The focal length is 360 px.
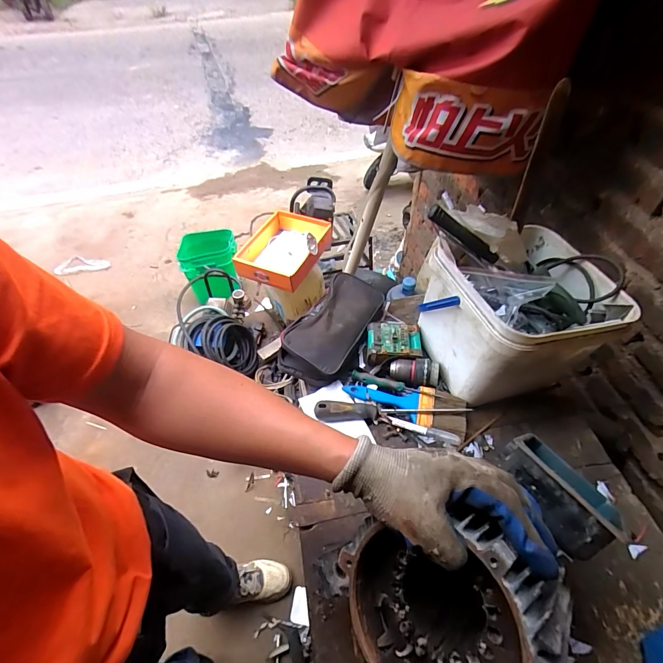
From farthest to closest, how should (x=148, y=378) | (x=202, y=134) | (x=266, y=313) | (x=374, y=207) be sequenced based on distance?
(x=202, y=134)
(x=266, y=313)
(x=374, y=207)
(x=148, y=378)

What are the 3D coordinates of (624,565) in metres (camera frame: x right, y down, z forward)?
(0.349, 0.279, 0.424)

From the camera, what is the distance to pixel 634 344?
0.590 meters

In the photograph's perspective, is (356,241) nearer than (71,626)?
No

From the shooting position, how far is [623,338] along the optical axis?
60.3 centimetres

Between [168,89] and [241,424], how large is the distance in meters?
2.764

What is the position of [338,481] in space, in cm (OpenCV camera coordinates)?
(0.5, 12.1, 28.6)

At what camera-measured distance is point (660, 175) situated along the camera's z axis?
0.489 m

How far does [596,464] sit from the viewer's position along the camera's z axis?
493mm

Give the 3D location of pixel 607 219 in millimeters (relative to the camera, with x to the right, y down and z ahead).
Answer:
(454, -184, 587)

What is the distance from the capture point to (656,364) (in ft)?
1.819

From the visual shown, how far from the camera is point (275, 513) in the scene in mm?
1176

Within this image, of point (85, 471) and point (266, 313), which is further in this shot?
point (266, 313)

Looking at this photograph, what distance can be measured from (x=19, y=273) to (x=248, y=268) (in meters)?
1.068

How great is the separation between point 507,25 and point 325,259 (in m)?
1.879

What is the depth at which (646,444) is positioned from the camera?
592 millimetres

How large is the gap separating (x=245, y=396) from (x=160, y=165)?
8.142 feet

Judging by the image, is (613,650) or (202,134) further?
(202,134)

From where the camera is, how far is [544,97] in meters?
0.426

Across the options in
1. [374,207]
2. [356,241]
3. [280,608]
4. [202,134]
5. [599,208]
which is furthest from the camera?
[202,134]

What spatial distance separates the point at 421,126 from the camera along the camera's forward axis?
20.41 inches

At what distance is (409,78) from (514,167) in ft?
0.670

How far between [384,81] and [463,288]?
1.030 feet
